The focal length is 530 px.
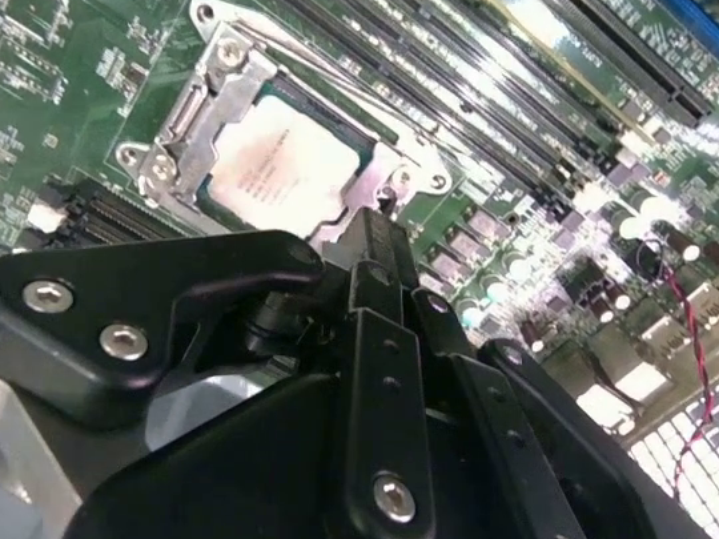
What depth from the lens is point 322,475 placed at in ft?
0.23

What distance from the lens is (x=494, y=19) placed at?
0.539ft

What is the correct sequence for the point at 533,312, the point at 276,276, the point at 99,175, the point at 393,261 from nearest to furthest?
the point at 276,276
the point at 393,261
the point at 99,175
the point at 533,312

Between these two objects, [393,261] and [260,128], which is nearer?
[393,261]

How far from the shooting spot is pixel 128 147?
7.18 inches

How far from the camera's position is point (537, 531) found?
0.223 ft

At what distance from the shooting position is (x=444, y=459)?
84mm

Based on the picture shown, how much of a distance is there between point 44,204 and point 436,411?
0.15 meters

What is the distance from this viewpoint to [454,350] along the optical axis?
4.32 inches

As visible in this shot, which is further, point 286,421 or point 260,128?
point 260,128

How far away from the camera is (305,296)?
0.359 feet

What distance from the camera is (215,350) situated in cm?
10.3

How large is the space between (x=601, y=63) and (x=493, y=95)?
0.04 meters

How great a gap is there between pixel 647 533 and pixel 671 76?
14.2cm

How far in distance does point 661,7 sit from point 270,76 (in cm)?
12.4

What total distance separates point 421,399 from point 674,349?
171 millimetres

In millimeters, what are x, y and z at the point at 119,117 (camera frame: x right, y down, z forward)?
(-83, -53, 178)

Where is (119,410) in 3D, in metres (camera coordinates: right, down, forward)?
(-0.031, 0.018, 0.067)

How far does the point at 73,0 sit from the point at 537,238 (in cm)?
17.9

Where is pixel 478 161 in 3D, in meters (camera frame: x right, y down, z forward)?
(0.042, -0.038, 0.188)

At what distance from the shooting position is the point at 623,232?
0.638 feet

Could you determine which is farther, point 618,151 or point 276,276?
point 618,151

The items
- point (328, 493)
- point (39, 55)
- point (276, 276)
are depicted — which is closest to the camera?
point (328, 493)
